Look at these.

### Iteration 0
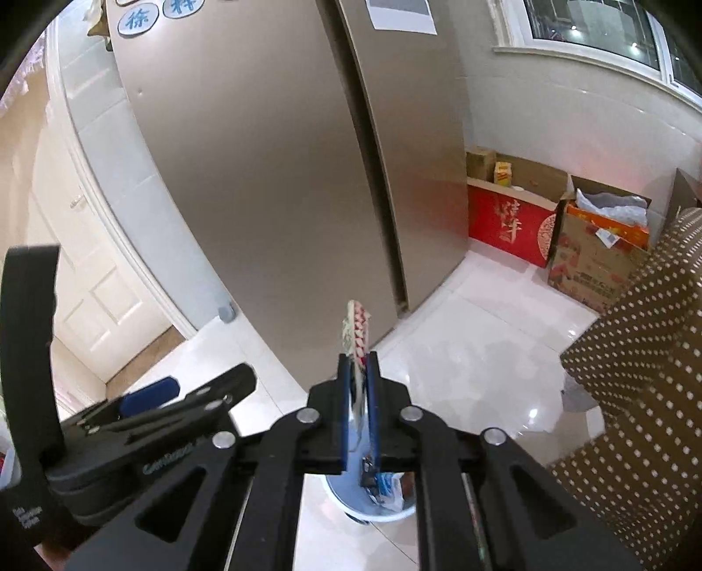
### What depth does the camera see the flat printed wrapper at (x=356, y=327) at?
0.133m.

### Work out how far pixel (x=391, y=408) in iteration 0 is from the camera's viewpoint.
0.084m.


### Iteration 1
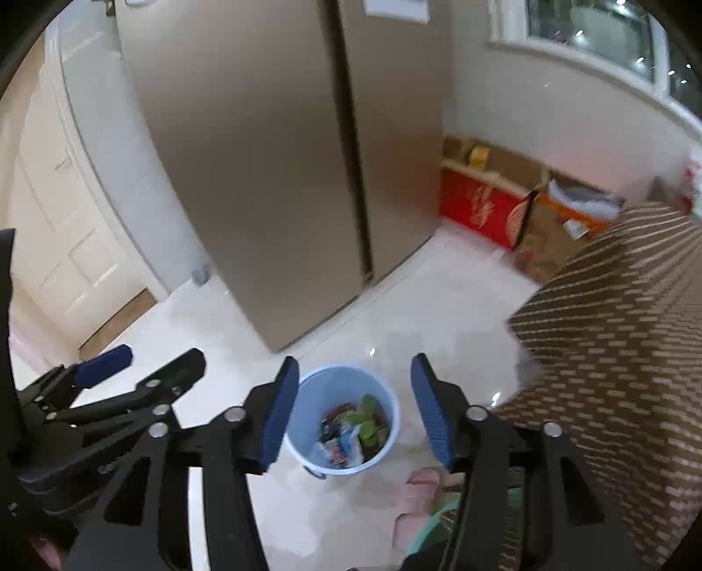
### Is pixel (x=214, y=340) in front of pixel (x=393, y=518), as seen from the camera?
No.

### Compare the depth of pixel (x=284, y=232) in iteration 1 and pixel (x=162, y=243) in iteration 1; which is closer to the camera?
Pixel (x=284, y=232) in iteration 1.

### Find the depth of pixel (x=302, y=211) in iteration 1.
0.653m.

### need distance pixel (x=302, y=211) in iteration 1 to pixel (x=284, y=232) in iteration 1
0.068m.

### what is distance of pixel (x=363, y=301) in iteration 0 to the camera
0.806m.

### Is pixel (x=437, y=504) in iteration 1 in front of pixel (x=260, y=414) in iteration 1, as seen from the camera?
No.

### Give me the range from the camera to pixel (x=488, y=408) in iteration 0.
0.688m.

